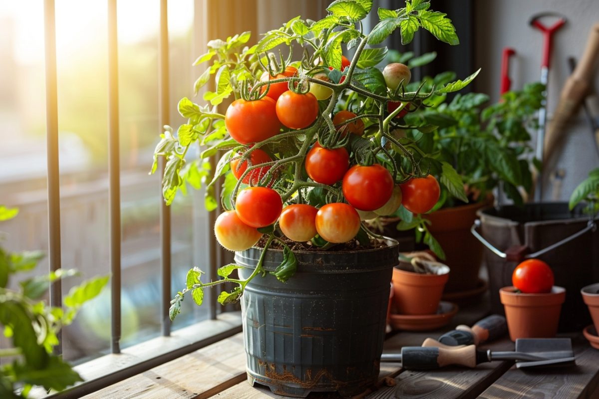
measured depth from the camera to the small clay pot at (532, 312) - 1.6 m
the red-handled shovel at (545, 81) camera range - 2.6 m
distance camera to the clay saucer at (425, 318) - 1.7 m
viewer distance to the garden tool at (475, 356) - 1.5 m
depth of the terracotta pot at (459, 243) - 1.9 m
